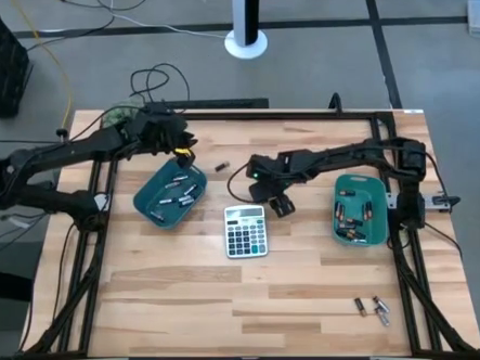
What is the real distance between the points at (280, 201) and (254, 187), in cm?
9.4
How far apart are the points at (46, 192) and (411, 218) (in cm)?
90.9
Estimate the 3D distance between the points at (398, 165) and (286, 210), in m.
0.347
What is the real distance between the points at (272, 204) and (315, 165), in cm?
24.9
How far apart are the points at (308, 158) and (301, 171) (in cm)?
3.4
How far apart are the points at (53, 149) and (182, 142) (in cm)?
29.9
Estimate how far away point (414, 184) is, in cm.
77.7
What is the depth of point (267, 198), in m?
0.934
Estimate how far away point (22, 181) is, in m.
0.685
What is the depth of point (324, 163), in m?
0.777
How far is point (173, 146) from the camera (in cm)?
89.8
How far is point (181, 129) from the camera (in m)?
0.866
